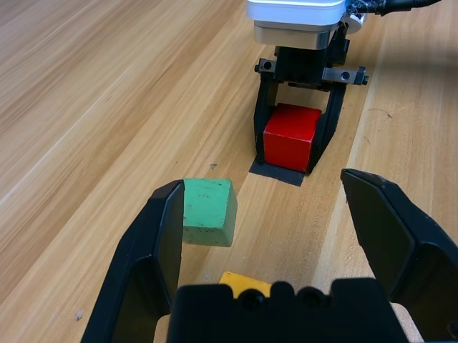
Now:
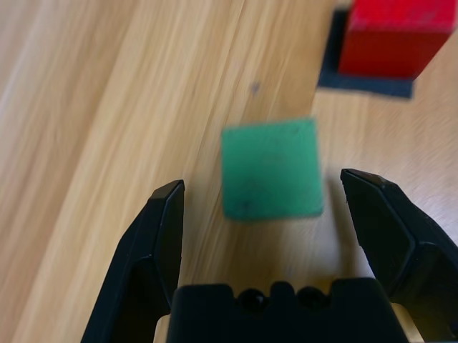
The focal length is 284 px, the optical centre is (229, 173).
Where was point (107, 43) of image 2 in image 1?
[132, 126]
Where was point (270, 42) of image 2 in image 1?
[228, 142]
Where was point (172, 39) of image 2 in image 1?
[172, 131]
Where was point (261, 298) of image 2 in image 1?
on the gripper
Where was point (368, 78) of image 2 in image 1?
[279, 171]
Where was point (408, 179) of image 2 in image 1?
[289, 230]
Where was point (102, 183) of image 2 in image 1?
[102, 207]
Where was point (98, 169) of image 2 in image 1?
[102, 198]
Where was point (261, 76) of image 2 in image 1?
[218, 160]
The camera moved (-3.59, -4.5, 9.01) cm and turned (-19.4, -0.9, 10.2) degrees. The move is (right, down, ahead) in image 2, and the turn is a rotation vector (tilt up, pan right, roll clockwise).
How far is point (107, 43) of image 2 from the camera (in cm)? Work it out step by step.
In image 1: (132, 126)
Lens distortion: small
Without the rotation = (132, 126) rotated by (19.4, 0.9, -10.2) degrees = (110, 39)
Shift in y = 39 - 43 = -4 px, too small to triangulate
Estimated depth ≈ 20.6 cm
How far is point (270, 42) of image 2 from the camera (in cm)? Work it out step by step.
In image 1: (228, 142)
Lens distortion: small
Without the rotation = (228, 142) rotated by (19.4, 0.9, -10.2) degrees = (217, 38)
Shift in x = 217 - 270 = -53 px
Pixels from centre = 217 - 229 = -12 px
Depth = (focal length * move right - pixels from centre * move ahead) / shift = (284 * (-3.59) - (-12) * 9.01) / (-53) = (-1019.56 - (-108.12)) / (-53) = -911.44 / (-53) = 17.2 cm
